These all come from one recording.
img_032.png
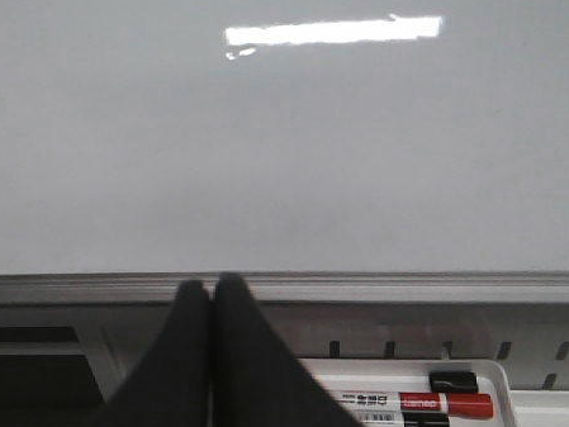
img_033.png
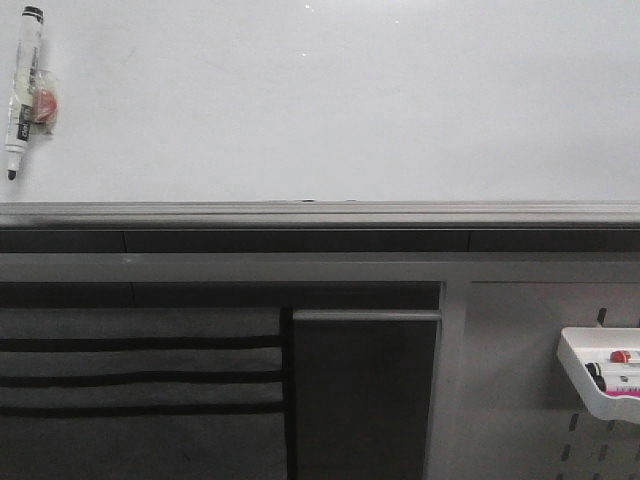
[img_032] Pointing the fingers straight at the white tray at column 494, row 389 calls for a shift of 8.0 in to the right and 9.6 in down.
